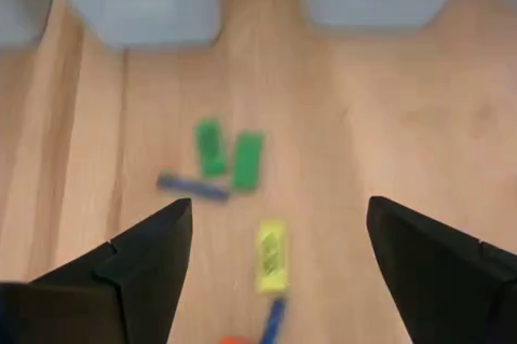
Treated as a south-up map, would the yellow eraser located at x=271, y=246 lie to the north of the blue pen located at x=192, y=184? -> Yes.
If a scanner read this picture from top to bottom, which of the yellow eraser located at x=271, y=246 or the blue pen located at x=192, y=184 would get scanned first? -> The blue pen.
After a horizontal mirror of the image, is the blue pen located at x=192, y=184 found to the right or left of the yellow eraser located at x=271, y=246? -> Right.
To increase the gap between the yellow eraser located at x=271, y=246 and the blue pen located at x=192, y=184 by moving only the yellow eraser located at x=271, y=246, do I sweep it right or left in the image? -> Right.
